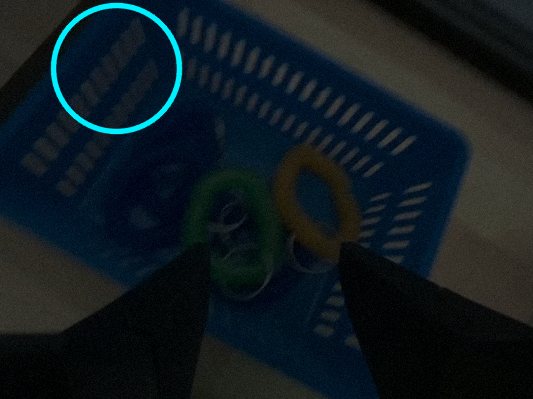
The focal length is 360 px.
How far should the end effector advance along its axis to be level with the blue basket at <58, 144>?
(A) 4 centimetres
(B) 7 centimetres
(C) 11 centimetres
A
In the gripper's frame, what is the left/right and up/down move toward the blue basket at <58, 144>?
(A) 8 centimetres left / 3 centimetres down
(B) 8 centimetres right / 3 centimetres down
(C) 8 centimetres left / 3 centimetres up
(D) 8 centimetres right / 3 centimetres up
C
